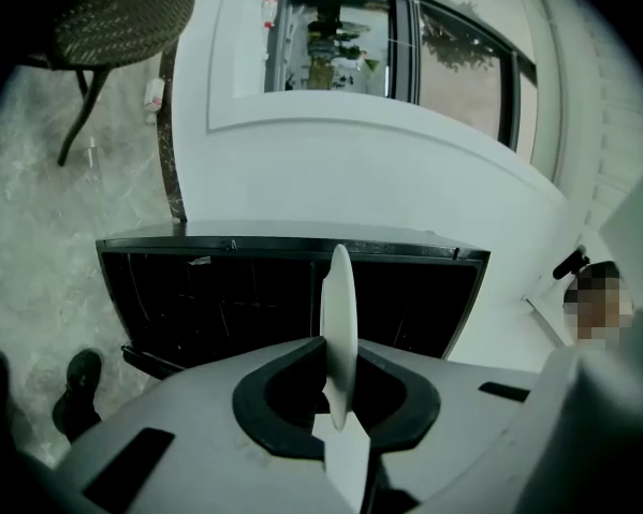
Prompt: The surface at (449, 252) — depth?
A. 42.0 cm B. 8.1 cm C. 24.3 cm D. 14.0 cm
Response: C

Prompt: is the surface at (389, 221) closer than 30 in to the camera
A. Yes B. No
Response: A

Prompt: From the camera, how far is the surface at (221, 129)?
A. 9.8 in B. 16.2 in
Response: B

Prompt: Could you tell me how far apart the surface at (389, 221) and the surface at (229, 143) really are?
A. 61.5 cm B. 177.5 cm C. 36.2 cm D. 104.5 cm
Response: A

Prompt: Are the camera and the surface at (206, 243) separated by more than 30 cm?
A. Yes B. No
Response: B

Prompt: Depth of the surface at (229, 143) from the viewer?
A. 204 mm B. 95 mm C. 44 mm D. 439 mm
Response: D

